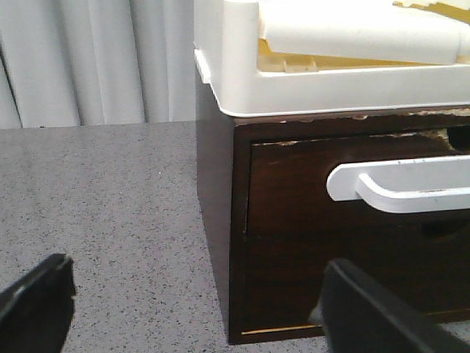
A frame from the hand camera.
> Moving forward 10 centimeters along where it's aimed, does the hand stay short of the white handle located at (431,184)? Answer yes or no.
yes
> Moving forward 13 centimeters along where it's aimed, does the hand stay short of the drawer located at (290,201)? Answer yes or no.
yes
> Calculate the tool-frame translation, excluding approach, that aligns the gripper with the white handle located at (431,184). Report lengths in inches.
right 6.6 inches / down 1.8 inches
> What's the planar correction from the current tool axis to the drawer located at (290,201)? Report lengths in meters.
right 0.069 meters / down 0.058 meters
